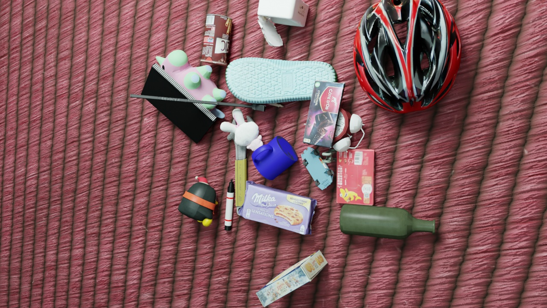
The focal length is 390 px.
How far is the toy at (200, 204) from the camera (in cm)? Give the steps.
Edges: (206, 178), (185, 215)
Real size across the line of sight ~ 11.7 cm
Size in pixels = sqrt((206 - 185)**2 + (215 - 178)**2) = 43 px
Distance from the camera = focal length * real size / size in pixels = 390 * 11.7 / 43 = 106.1 cm
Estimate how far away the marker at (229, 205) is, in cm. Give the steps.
Edges: (231, 179), (227, 230)
Real size across the line of sight ~ 14.4 cm
Size in pixels = sqrt((231 - 227)**2 + (230 - 179)**2) = 51 px
Distance from the camera = focal length * real size / size in pixels = 390 * 14.4 / 51 = 110.1 cm
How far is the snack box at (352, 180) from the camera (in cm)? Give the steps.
Edges: (355, 149), (355, 204)
Real size across the line of sight ~ 13.3 cm
Size in pixels = 204 - 149 = 55 px
Distance from the camera = focal length * real size / size in pixels = 390 * 13.3 / 55 = 94.3 cm
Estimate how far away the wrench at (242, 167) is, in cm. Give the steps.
Edges: (246, 116), (237, 207)
Real size across the line of sight ~ 25.1 cm
Size in pixels = sqrt((246 - 237)**2 + (207 - 116)**2) = 91 px
Distance from the camera = focal length * real size / size in pixels = 390 * 25.1 / 91 = 107.6 cm
